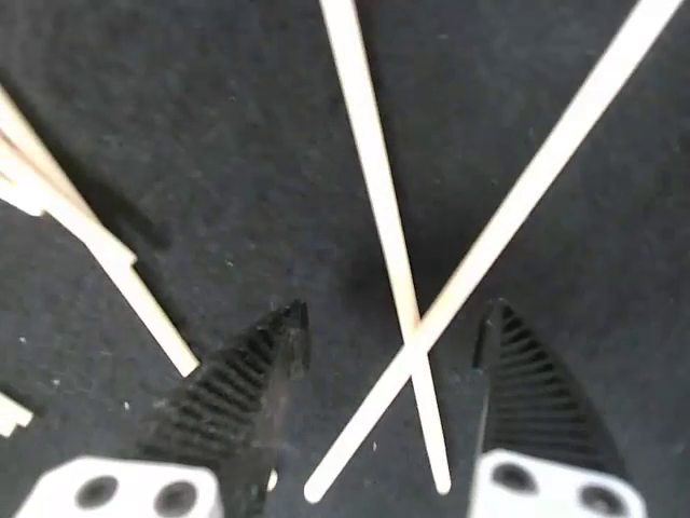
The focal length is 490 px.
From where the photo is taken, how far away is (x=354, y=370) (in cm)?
15.1

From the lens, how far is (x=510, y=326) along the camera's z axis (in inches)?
4.54

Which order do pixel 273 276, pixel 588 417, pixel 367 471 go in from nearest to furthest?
pixel 588 417, pixel 273 276, pixel 367 471

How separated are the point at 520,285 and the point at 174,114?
104 millimetres

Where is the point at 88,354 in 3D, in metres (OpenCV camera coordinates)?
(-0.076, 0.031, 0.149)

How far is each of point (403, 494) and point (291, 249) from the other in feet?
0.321

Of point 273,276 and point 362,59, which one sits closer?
point 362,59

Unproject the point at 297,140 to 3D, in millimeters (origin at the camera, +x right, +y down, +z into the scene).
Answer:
(-11, -29, 126)

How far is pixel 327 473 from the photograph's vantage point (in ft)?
0.540

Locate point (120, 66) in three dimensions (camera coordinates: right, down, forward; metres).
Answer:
(-0.053, -0.045, 0.119)

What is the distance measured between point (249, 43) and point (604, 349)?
0.132 meters

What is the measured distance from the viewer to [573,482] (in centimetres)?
7.5

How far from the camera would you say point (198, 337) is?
0.482 feet

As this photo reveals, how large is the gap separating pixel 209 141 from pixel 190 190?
14mm

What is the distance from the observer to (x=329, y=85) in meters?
0.121

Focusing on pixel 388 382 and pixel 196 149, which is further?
pixel 388 382

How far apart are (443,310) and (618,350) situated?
0.055 metres

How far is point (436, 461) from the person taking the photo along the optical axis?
163 millimetres

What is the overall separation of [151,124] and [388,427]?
115 millimetres

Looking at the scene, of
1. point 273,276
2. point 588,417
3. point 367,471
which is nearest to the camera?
point 588,417

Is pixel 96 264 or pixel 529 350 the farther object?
pixel 96 264

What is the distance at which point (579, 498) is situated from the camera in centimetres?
7.3

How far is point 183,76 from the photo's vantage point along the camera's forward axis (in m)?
0.120
